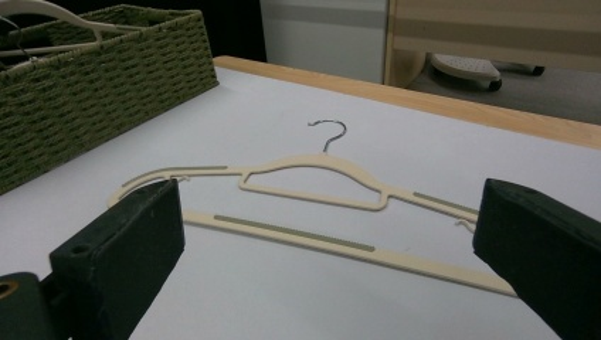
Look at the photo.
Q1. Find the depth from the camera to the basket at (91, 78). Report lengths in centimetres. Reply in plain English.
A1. About 38.8 cm.

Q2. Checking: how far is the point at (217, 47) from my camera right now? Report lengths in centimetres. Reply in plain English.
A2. Close to 148.5 cm.

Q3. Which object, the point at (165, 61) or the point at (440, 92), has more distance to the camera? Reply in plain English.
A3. I think the point at (440, 92).

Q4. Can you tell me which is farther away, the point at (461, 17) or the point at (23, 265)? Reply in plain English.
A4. The point at (461, 17) is further.

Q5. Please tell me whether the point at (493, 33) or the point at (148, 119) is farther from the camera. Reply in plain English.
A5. The point at (493, 33) is more distant.

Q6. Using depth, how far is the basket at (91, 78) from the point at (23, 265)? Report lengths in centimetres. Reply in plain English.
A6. Looks like 23.3 cm.

